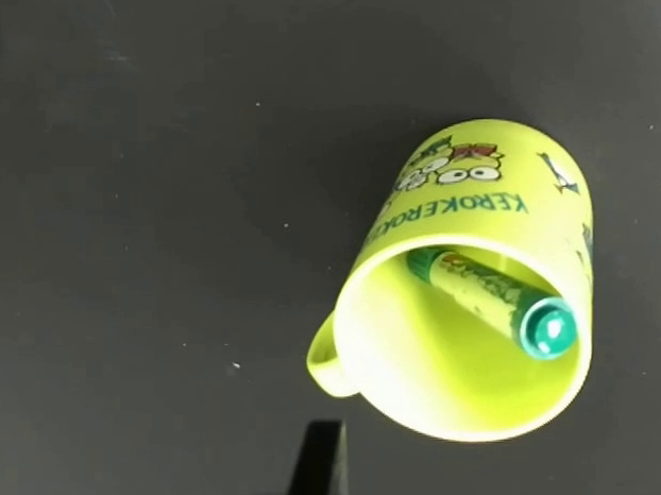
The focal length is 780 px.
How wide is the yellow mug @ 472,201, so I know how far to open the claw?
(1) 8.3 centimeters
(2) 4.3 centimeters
1
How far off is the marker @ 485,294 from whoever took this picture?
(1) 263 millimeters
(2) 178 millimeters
1
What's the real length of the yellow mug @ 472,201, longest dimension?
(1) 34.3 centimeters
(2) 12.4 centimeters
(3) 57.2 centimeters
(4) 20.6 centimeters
2
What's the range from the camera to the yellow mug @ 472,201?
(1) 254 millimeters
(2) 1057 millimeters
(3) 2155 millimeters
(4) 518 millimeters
1
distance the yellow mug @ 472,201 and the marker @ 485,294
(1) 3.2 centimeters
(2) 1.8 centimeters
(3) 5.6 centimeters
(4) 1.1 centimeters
1
